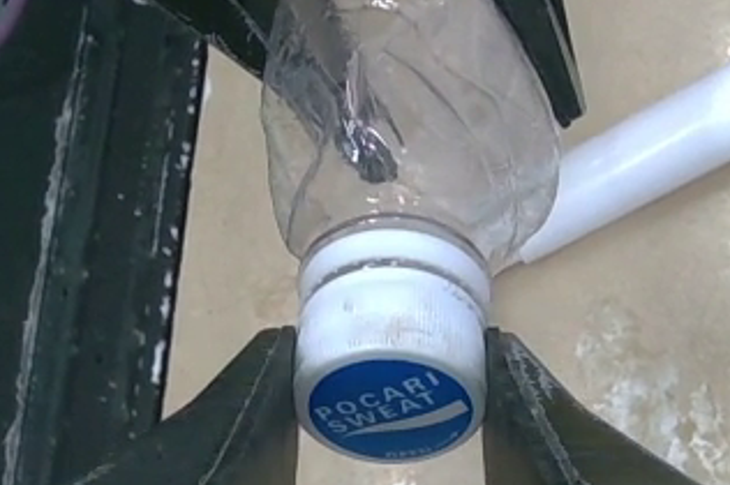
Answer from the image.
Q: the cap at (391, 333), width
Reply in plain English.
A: 3 cm wide.
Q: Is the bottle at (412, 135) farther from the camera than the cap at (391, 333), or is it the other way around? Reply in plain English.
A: The bottle, it's more distant.
